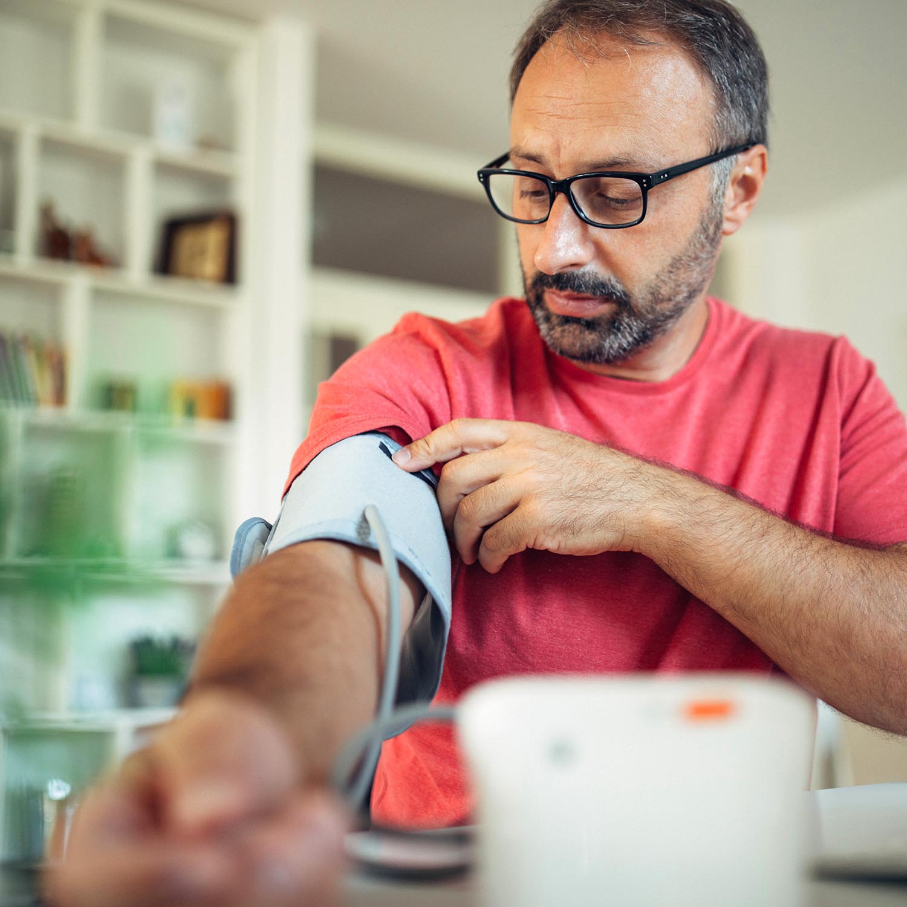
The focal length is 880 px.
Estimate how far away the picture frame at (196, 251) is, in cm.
348.0
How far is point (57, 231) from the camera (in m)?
3.24
